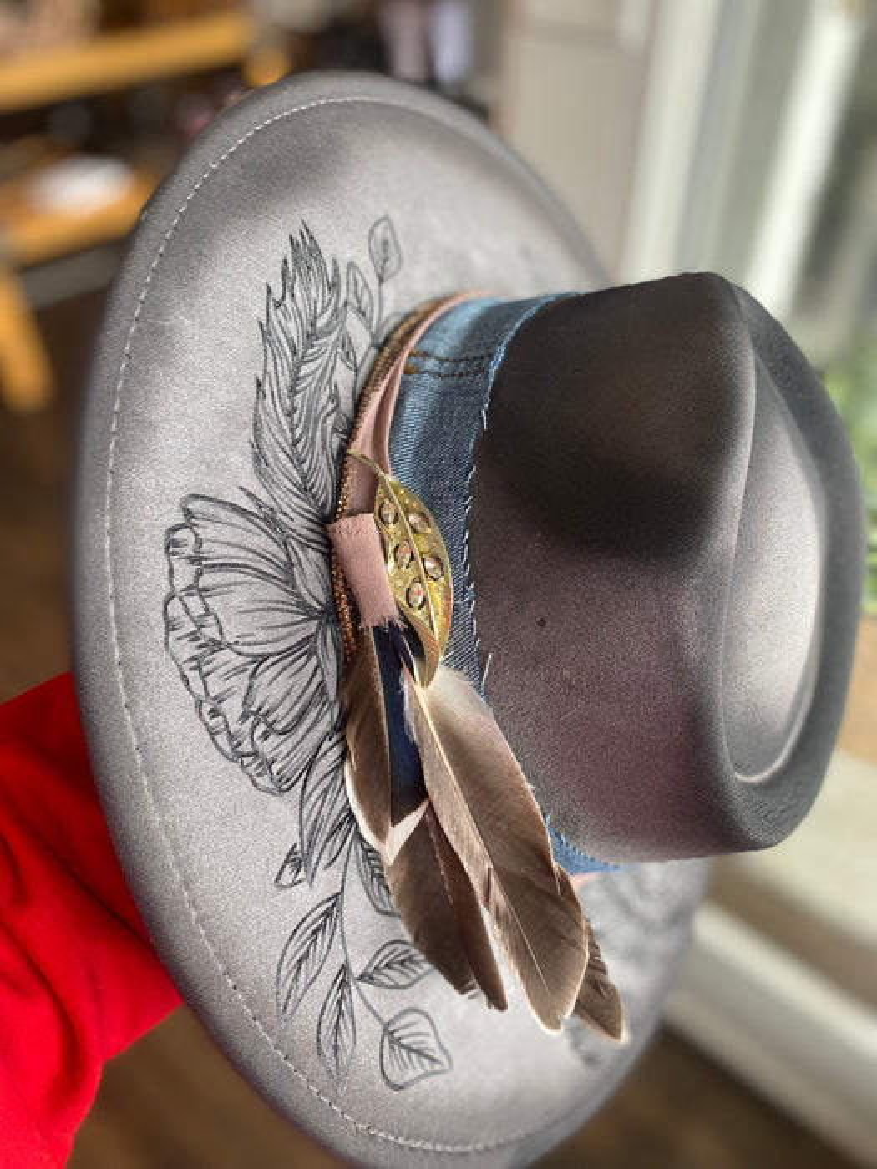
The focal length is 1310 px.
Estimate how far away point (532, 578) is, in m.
0.41
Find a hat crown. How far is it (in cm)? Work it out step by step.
Location: (647, 560)
Opposite edges: (602, 294), (702, 850)
Span in pixels = √((702 − 602)² + (850 − 294)²) = 565 px
Actual span ≈ 17.8 cm
Distance = focal length × actual span / span in pixels = 1310 × 17.8 / 565 = 41.3 cm
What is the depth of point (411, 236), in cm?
46.2
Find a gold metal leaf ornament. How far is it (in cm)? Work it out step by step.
Location: (415, 565)
Opposite edges: (359, 451), (435, 675)
Span in pixels = √((435 − 359)² + (675 − 451)²) = 237 px
Actual span ≈ 7.2 cm
Distance = focal length × actual span / span in pixels = 1310 × 7.2 / 237 = 39.8 cm
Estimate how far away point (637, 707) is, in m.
0.41
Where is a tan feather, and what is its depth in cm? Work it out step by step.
Location: (500, 840)
Opposite edges: (433, 680), (570, 1011)
Span in pixels = √((570 − 433)² + (1011 − 680)²) = 358 px
Actual span ≈ 11.2 cm
Distance = focal length × actual span / span in pixels = 1310 × 11.2 / 358 = 41.0 cm
